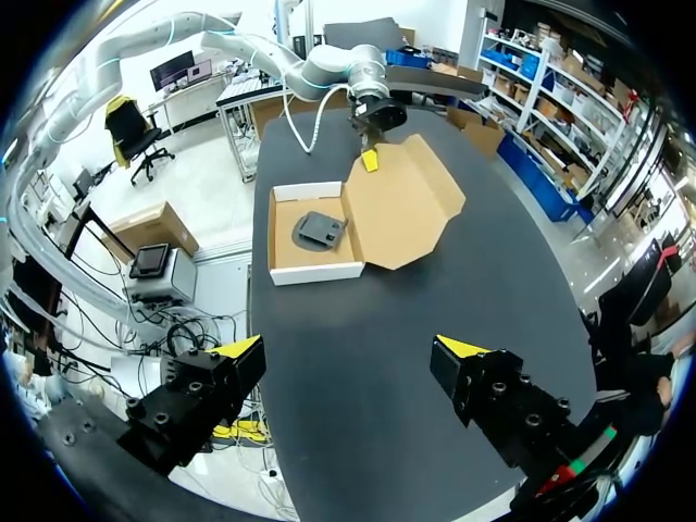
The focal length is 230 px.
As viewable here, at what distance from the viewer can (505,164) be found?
1961 mm

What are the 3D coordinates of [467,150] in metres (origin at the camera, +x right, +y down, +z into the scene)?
(0.388, -0.369, 0.627)

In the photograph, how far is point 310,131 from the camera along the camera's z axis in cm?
63.6

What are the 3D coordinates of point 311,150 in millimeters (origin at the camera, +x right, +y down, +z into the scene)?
(-106, -304, 570)

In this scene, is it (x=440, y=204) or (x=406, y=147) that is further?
(x=406, y=147)

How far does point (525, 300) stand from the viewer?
1.173 feet

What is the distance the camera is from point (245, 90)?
3.428ft

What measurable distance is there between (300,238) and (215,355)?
0.351 m

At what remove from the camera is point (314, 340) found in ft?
1.053

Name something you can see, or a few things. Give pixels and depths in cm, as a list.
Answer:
- stand (321, 231): 40.5 cm
- lid (408, 200): 35.1 cm

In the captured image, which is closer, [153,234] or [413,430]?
[413,430]

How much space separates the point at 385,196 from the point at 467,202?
244mm

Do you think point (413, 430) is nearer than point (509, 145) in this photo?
Yes

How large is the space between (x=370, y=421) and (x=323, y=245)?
29.9 centimetres

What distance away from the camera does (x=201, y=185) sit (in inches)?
64.95

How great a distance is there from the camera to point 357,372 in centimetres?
29.9

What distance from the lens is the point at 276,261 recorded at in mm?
385

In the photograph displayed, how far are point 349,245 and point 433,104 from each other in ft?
9.671
